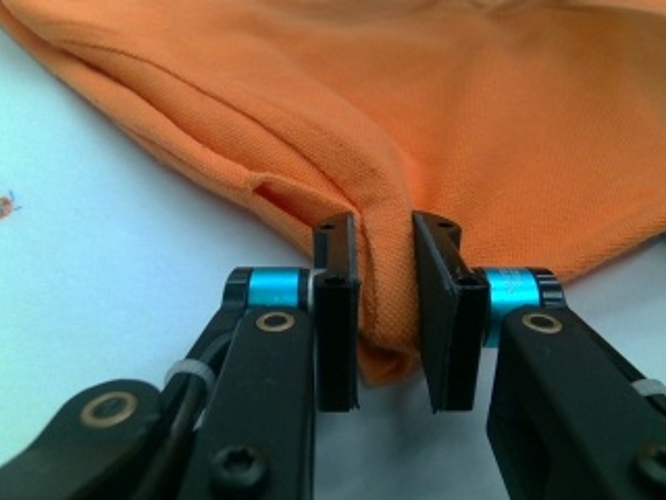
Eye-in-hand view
Question: Which of the spot at pixel (100, 257) or the orange garment at (529, 126) is the shorter distance from the camera? Answer in JSON.
Answer: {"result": "spot at pixel (100, 257)"}

Question: Which is farther from the spot the photo was taken from, the spot at pixel (123, 346) or the spot at pixel (98, 203)? Answer in JSON.
Answer: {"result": "spot at pixel (98, 203)"}

Question: Which one's nearer, the spot at pixel (163, 38) or the spot at pixel (496, 305)? Answer in JSON.
Answer: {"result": "spot at pixel (496, 305)"}

